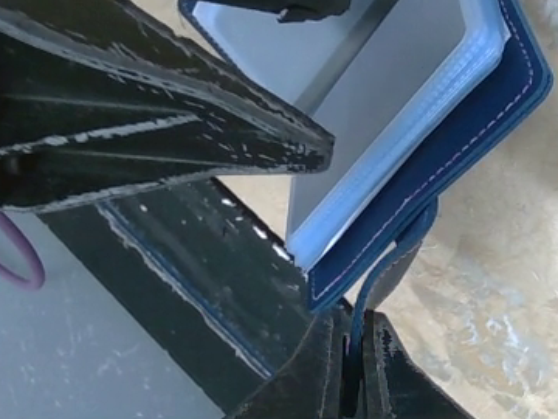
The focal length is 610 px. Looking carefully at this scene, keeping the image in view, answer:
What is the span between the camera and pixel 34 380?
45.1 centimetres

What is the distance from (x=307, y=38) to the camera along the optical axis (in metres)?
0.220

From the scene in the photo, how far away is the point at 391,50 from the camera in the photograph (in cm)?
18.5

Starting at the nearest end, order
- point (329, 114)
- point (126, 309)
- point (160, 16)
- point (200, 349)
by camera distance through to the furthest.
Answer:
point (329, 114), point (160, 16), point (200, 349), point (126, 309)

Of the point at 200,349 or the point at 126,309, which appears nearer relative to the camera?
the point at 200,349

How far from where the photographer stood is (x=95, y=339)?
1.254 ft

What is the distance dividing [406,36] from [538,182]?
6.5 centimetres

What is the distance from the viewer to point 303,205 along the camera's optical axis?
180mm

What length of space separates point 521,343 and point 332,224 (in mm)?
99

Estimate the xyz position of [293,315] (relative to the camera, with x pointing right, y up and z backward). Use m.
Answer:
(0.007, -0.049, -0.279)

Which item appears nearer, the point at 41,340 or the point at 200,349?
the point at 200,349

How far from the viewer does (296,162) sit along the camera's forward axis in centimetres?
15.2

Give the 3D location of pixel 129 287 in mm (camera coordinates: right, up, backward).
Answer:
(-80, -43, -342)

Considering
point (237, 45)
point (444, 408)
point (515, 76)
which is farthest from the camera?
point (237, 45)

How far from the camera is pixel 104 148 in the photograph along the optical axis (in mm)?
150

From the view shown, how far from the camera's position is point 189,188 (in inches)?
11.55

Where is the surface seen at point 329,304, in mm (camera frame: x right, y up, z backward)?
(15, -28, -180)

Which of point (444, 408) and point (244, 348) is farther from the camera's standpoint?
point (244, 348)

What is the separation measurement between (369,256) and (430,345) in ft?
0.307

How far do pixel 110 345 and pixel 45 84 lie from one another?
10.66 inches

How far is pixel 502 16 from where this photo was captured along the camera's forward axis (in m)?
0.143

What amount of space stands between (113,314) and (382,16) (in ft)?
0.782

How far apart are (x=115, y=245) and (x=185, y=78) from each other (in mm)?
230
